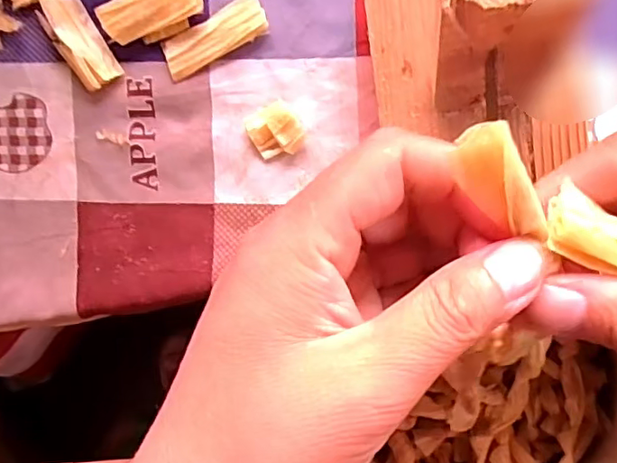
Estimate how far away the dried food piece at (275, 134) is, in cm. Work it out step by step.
Edge pixels: (265, 106), (289, 155)
Actual span: about 2.8 cm
Span in pixels = sqrt((289 - 265)^2 + (155 - 106)^2) = 55 px
Focal length: about 580 px
Depth = focal length * actual span / span in pixels = 580 * 2.8 / 55 = 29.5 cm
